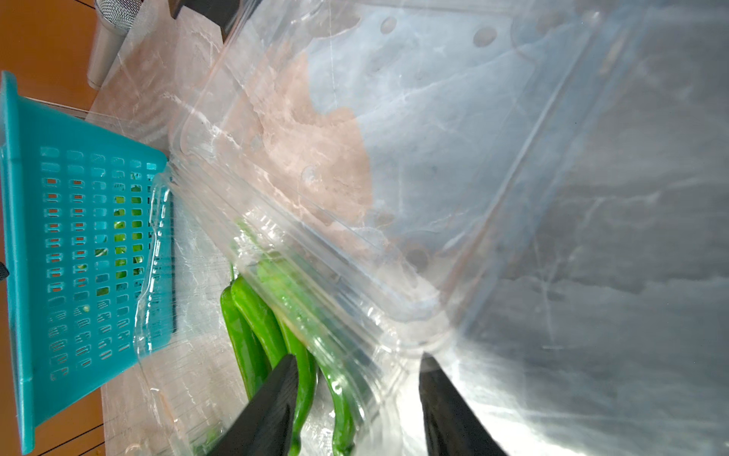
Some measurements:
Operator: The distance from the gripper fingertips to the pepper seen at [249, 352] is what? Give it in millimetres. Return JSON.
Robot: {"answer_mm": 99}
Operator: Move the end effector until it points at the teal basket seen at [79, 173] — how far in each direction, sideways and vertical? Give it in millimetres. Return JSON. Count left and up as positive.
Robot: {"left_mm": 230, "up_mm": 28}
